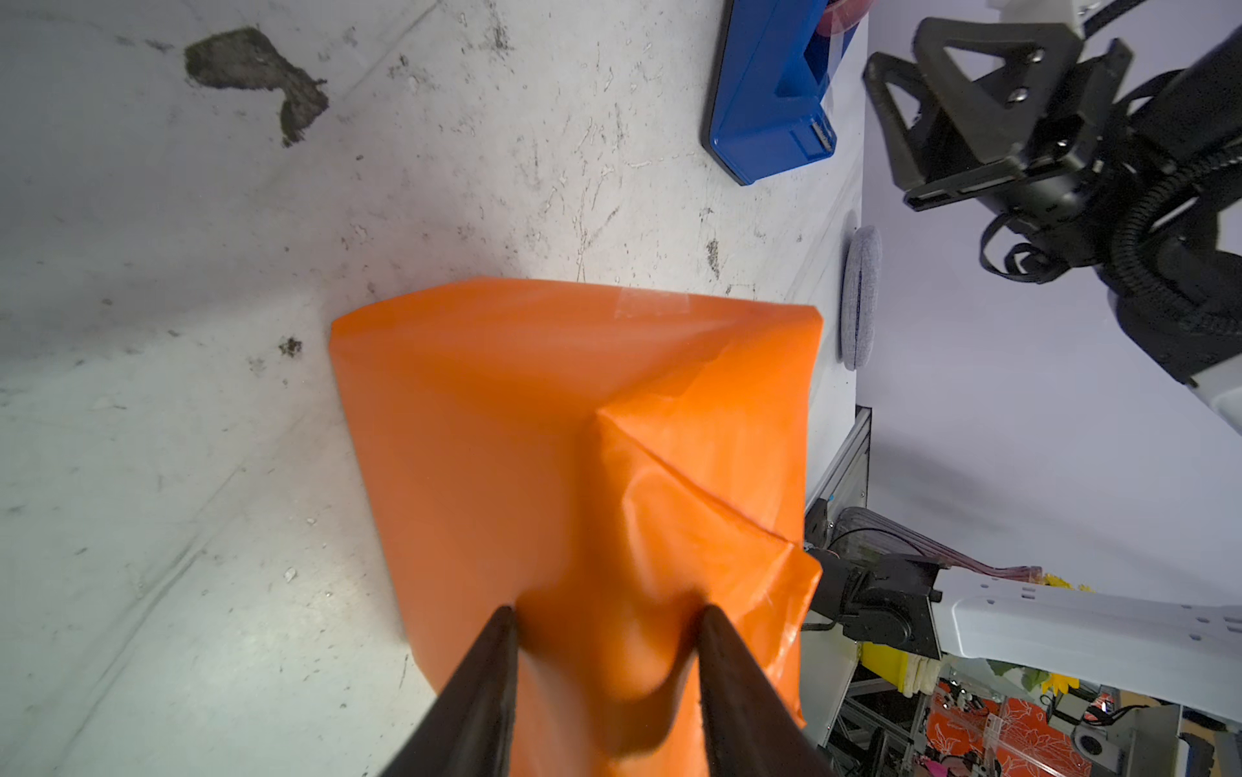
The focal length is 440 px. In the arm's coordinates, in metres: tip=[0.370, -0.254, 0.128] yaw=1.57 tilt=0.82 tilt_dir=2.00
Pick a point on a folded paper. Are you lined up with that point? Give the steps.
Folded paper: pixel (571, 438)
Spot straight below the gripper: (605, 636)
Gap right in the image ≈ -0.017 m
Gap up in the image ≈ 0.047 m
Image right, in the arm's axes = (cos(yaw), sin(yaw)) = (cos(1.57), sin(1.57)) = (0.001, 1.000)
Image up, in the arm's axes = (-sin(yaw), cos(yaw)) = (-1.000, 0.001)
Move = gap right · image right + gap up · image up = -0.017 · (0.001, 1.000) + 0.047 · (-1.000, 0.001) = (-0.047, -0.017) m
Goal = tip + move = (0.370, -0.254) + (-0.047, -0.017) = (0.323, -0.271) m
Distance to move = √((-0.047)² + (-0.017)²) = 0.050 m
Lined up (within 0.02 m)? 0.050 ≥ 0.02, so no
